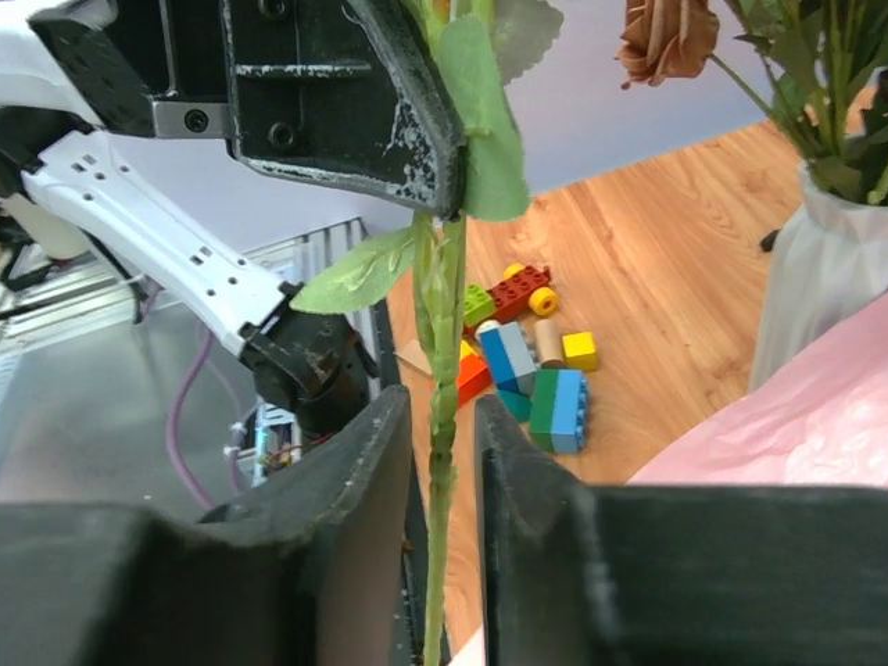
1. Determine the left-right offset of the leaf at (x=354, y=283) from the fingertips. Give it in cm.
2.0 centimeters left
2. Is the target, the brown rose at (x=672, y=27), left or right of where the fingers are?
right
3. Along the approach direction, how far is the leaf at (x=354, y=283) past the fingertips? Give it in cm.
1.5 centimeters
4. Please tell me the depth of the brown rose at (x=672, y=27) as seen from the camera. Give it in cm.
24.2 centimeters
